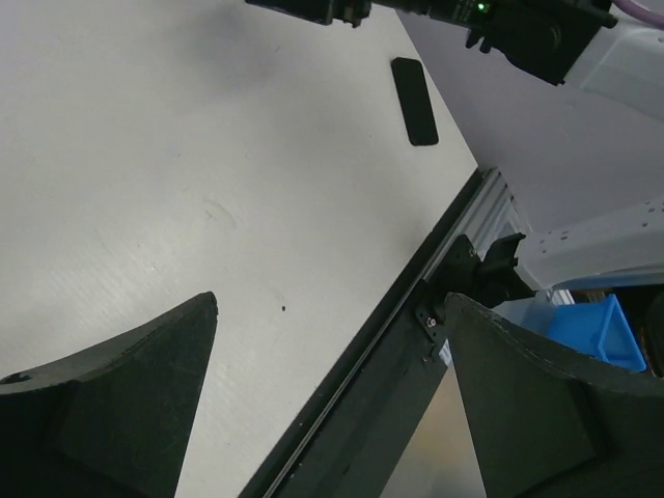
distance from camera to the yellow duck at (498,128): No yellow duck visible.
